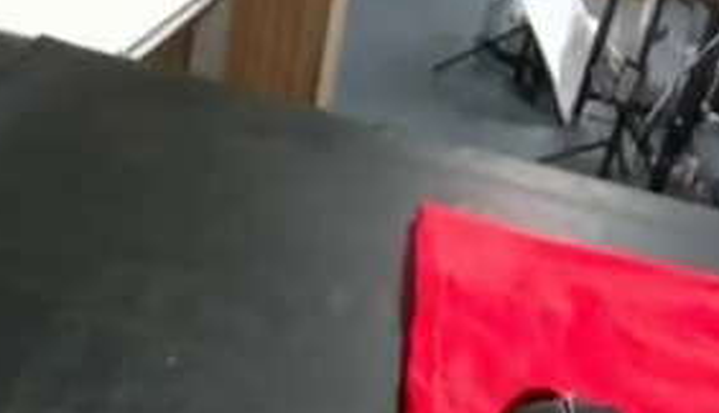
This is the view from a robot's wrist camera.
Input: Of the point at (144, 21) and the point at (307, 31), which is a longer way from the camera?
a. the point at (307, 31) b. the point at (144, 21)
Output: a. the point at (307, 31)
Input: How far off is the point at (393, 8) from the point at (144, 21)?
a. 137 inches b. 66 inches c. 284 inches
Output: a. 137 inches
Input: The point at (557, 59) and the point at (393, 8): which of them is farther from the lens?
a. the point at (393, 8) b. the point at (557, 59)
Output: a. the point at (393, 8)
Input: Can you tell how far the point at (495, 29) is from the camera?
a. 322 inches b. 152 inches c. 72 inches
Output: b. 152 inches
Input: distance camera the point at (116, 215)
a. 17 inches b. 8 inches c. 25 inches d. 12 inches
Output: a. 17 inches
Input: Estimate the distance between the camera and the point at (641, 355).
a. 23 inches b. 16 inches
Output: b. 16 inches
